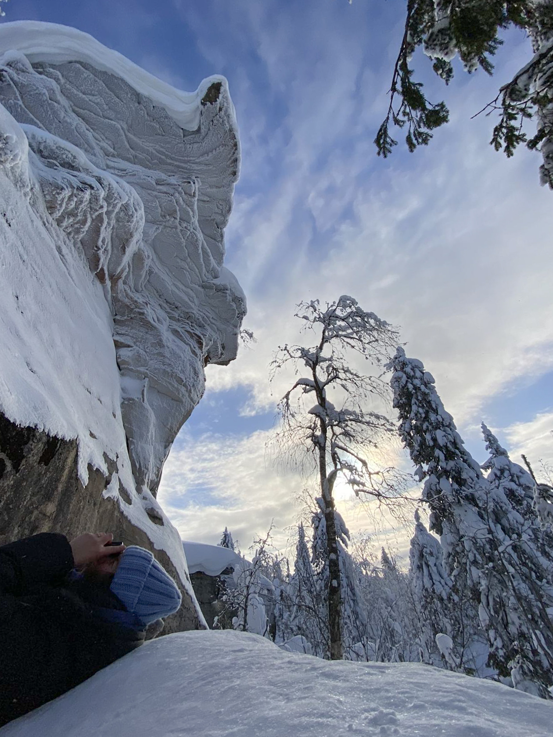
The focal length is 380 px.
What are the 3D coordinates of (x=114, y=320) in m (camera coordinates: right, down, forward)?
(-3.21, -0.95, 7.59)

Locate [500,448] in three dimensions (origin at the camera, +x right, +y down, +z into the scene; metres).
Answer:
(15.50, 5.57, 26.44)

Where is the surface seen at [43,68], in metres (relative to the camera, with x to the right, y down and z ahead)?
(-4.27, -5.50, 7.00)

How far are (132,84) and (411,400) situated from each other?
1547cm

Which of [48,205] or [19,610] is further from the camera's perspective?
[48,205]

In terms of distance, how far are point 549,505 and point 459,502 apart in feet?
19.4

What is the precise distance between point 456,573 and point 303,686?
15.8m

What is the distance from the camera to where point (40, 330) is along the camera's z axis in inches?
151

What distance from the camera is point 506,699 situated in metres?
1.33

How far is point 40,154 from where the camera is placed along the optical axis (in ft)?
17.3

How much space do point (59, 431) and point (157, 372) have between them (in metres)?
4.67

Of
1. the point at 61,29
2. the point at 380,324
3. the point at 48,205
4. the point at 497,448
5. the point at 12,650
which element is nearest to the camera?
the point at 12,650

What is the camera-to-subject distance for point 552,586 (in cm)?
1448

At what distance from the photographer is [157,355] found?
26.0ft

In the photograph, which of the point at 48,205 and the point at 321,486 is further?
the point at 321,486

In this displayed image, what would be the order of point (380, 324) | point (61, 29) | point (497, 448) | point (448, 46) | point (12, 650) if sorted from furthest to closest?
point (497, 448), point (380, 324), point (61, 29), point (448, 46), point (12, 650)

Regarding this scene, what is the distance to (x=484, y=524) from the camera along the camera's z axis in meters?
14.0

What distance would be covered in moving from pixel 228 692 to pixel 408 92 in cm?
569

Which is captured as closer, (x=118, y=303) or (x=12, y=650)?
(x=12, y=650)

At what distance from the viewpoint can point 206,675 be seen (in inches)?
68.9

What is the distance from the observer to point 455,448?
16.3 metres

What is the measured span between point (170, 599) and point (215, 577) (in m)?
17.7

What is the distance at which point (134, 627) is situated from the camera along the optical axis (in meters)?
2.18
